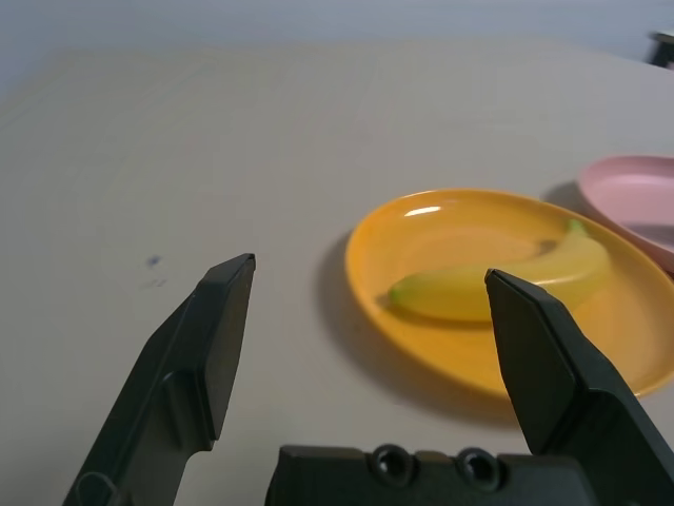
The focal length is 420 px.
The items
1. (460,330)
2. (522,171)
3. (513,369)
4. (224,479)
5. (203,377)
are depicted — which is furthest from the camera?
(522,171)

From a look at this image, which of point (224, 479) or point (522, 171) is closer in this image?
point (224, 479)

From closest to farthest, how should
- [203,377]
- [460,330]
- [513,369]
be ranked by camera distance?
[203,377] → [513,369] → [460,330]

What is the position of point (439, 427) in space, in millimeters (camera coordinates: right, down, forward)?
(46, 76, 183)

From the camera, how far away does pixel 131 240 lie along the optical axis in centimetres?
29.3

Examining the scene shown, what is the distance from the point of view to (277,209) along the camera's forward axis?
1.071 feet

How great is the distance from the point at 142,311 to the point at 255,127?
0.923 ft

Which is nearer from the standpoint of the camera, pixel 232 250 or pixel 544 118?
pixel 232 250

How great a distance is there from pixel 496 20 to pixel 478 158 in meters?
0.501

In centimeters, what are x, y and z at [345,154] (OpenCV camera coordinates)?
(1.0, -9.8, 40.4)

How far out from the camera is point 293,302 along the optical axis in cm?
24.8

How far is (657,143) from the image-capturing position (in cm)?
40.0

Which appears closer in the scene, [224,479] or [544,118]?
[224,479]

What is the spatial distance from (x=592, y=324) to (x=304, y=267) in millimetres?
170

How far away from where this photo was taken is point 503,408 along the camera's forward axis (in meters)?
0.189

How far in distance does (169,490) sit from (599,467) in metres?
0.082

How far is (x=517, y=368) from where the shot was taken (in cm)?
10.4

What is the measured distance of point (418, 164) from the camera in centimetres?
38.3

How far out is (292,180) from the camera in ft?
1.192

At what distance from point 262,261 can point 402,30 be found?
0.613 metres

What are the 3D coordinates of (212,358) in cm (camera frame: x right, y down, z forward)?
(-2.5, 2.1, 8.5)

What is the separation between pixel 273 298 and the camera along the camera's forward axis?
0.250 meters

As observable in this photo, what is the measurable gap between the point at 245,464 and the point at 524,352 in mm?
124
